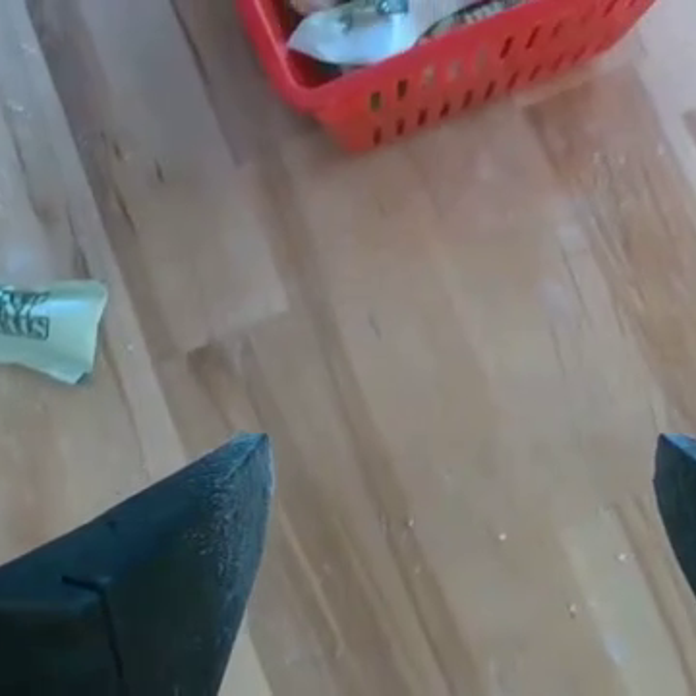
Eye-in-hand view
(1) In a top-bottom mirrored copy of this photo, which side shows the red basket @ x=493, y=57, left or right?
Solution: right
(2) If you push the pale green-and-white wrapper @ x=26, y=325 toward the centre of the photo, on which side of it are you, left or right?
Solution: left
(3) Which side should I shove the red basket @ x=493, y=57 from, left or right, so it slides out of the frame across the more distant side edge?
Solution: right
(4) Where should a robot be, right or left of the pale green-and-white wrapper, to pull it away from the side edge of the picture it's nearest?
Solution: right
